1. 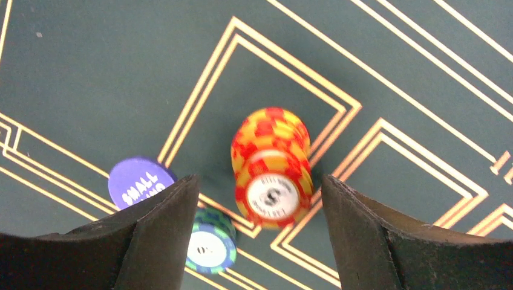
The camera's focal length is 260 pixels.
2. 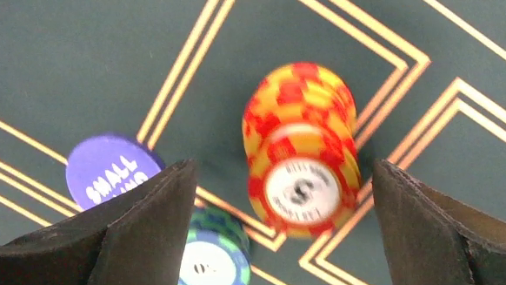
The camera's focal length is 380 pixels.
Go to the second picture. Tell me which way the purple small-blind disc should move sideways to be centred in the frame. right
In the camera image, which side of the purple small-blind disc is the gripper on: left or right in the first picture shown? right
